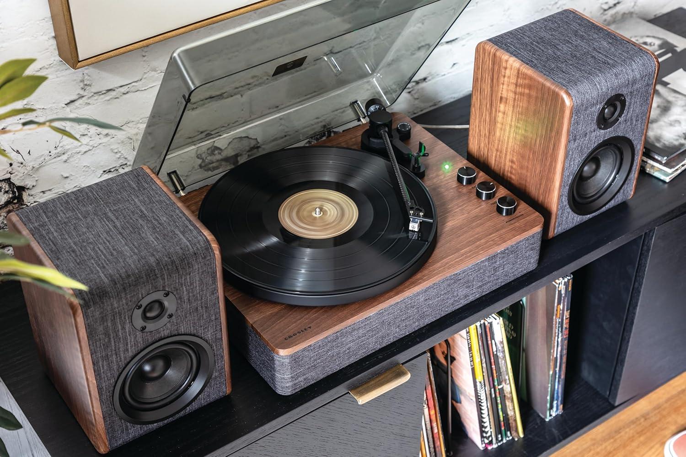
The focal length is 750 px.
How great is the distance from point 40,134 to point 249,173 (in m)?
0.33

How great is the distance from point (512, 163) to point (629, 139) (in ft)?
0.62

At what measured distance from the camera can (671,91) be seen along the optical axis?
4.88ft

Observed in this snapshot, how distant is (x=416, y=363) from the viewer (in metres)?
1.12

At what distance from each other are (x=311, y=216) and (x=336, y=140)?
9.6 inches

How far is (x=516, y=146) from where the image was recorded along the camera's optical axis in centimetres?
119

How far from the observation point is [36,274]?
57 cm

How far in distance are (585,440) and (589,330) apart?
0.28 m

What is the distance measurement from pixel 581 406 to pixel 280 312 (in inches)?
32.6

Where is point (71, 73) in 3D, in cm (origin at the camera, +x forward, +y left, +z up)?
(115, 42, 24)

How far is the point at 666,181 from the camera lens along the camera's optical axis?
1.37 meters

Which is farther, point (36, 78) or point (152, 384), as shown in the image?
point (152, 384)

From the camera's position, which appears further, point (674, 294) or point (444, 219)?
point (674, 294)

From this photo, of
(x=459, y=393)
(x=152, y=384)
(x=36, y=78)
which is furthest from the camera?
(x=459, y=393)

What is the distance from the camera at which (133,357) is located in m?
0.87

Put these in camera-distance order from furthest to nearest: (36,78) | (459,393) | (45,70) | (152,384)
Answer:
(459,393), (45,70), (152,384), (36,78)

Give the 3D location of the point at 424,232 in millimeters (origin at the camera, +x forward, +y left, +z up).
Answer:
(1091, -119, -6)

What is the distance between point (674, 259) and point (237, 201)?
0.82m

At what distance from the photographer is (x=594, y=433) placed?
1.64 m

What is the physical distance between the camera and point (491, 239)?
1.11 metres

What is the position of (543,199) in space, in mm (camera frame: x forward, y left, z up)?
(1183, -317, 45)

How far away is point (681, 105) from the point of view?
1452 millimetres
